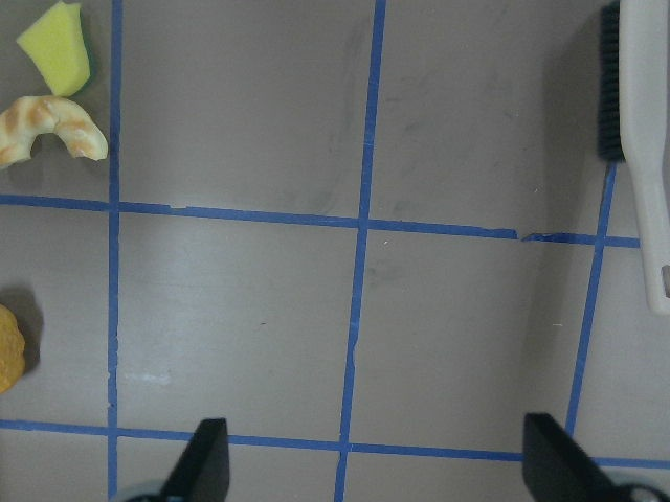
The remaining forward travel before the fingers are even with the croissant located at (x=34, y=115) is 0.29 meters.
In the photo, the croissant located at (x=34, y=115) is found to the left of the gripper.
